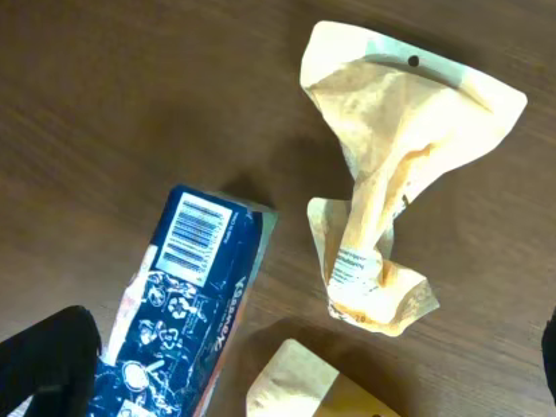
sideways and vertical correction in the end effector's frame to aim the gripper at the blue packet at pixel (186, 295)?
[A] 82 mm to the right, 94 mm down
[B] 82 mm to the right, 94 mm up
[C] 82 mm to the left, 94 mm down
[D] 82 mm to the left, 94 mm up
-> C
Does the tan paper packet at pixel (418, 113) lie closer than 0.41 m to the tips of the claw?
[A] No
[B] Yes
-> B
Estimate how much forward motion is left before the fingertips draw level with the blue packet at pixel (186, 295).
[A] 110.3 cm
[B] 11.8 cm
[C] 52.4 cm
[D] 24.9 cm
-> B
